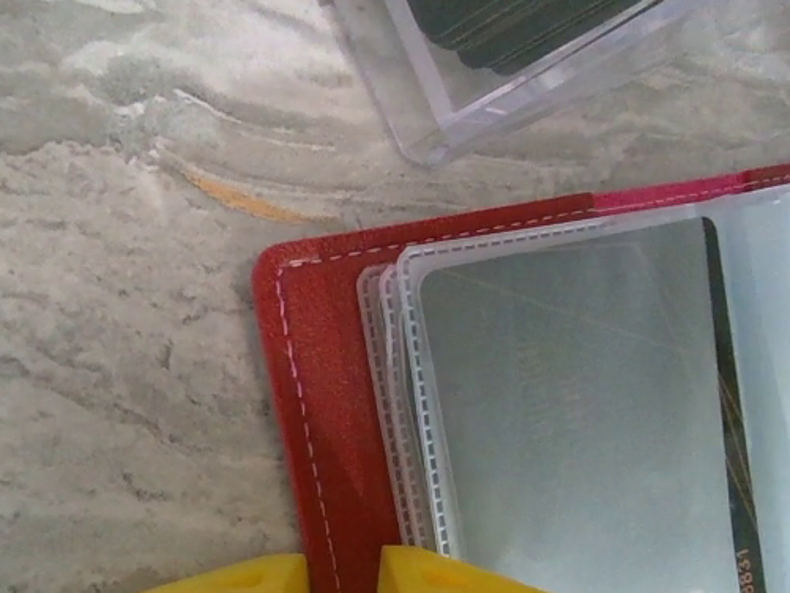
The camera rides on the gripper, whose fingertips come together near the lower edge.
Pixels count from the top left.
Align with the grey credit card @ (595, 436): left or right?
right
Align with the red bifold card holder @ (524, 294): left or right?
right
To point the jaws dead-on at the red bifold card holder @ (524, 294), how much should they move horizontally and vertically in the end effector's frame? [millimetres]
29 right and 37 up
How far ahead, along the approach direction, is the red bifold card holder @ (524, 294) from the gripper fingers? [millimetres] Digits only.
23
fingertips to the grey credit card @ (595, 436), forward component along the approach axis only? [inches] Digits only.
0.7
